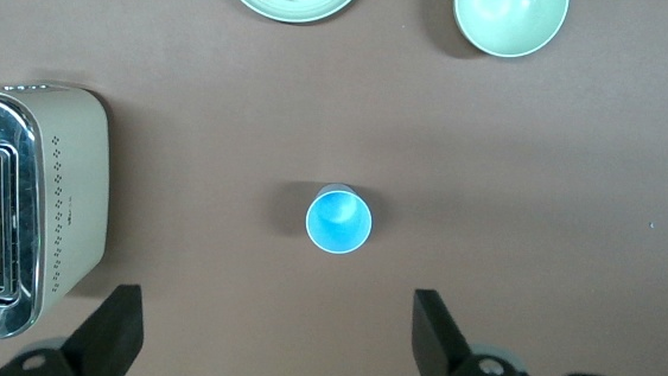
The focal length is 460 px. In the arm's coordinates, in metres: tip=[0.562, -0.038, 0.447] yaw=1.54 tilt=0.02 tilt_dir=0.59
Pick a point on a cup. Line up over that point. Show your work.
Cup: at (339, 218)
Going straight down, the gripper lands at: (296, 152)
Error right in the picture ≈ 0.055 m
Error up in the picture ≈ -0.086 m
Picture right, in the arm's axes = (cos(yaw), sin(yaw)) = (cos(1.54), sin(1.54)) = (0.031, 1.000)
Picture up, in the arm's axes = (-sin(yaw), cos(yaw)) = (-1.000, 0.031)
Move = error right × picture right + error up × picture up = 0.055 × (0.031, 1.000) + (-0.086) × (-1.000, 0.031) = (0.088, 0.052) m
Goal = tip + move = (0.562, -0.038) + (0.088, 0.052) = (0.650, 0.014) m
Length of the move = √(0.088² + 0.052²) = 0.102 m
Lined up to begin with (within 0.02 m)? 0.102 ≥ 0.02, so no
